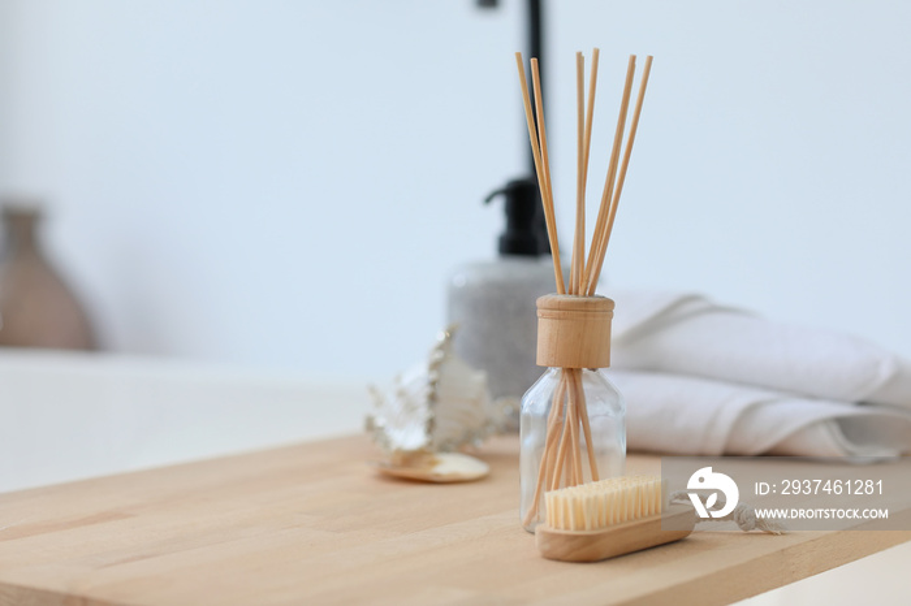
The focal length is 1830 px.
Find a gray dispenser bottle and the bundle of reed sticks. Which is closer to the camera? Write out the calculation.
Gray dispenser bottle: at (505, 297), depth ~ 135.8 cm
Bundle of reed sticks: at (582, 267), depth ~ 96.6 cm
Compare the depths: 96.6 < 135.8
Answer: bundle of reed sticks
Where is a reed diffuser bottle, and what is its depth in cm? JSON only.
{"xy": [574, 319], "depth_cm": 95.7}
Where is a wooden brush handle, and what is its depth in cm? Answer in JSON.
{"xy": [616, 537], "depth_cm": 90.1}
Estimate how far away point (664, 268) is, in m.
1.822
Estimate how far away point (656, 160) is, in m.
1.824
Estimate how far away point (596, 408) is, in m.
0.976
